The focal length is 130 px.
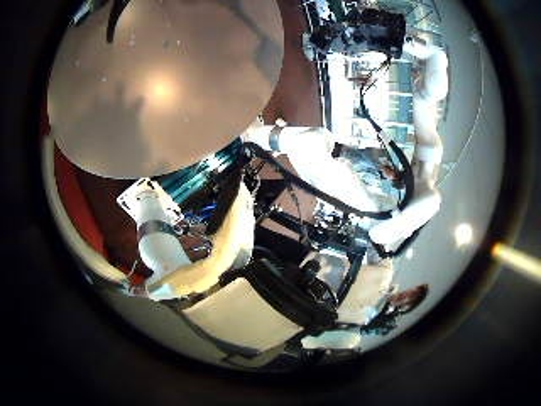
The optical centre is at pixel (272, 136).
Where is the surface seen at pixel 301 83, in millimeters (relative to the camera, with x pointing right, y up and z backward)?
(547, 999, -2249)

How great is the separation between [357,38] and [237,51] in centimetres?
34.4

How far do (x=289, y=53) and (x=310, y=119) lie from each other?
138.8 centimetres

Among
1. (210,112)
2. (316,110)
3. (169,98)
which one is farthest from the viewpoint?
(316,110)

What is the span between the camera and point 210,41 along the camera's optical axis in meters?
0.267

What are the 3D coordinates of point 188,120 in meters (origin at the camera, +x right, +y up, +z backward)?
(-0.198, 0.039, -0.267)

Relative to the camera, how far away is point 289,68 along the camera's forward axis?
190.1cm

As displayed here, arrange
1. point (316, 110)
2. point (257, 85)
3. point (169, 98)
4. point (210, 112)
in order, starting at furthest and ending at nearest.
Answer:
point (316, 110)
point (257, 85)
point (210, 112)
point (169, 98)

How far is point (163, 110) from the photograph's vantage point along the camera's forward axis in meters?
0.218

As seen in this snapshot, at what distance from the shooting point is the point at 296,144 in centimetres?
34.8

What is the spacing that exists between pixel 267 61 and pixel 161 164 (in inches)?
18.55

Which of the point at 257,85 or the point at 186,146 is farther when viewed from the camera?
the point at 257,85

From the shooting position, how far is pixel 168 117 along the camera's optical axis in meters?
0.229

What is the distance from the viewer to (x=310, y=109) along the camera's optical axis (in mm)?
2618

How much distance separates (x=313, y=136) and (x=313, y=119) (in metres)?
2.640

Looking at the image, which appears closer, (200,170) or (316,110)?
(200,170)

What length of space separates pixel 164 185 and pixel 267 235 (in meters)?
0.600

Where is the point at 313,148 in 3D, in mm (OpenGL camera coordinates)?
(104, -27, -315)

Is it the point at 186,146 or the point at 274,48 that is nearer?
the point at 186,146

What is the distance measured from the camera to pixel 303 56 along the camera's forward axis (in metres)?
2.219

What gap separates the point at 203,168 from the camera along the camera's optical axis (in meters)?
0.383

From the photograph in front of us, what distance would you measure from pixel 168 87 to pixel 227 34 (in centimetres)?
23.0

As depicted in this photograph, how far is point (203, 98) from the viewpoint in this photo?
0.289 metres
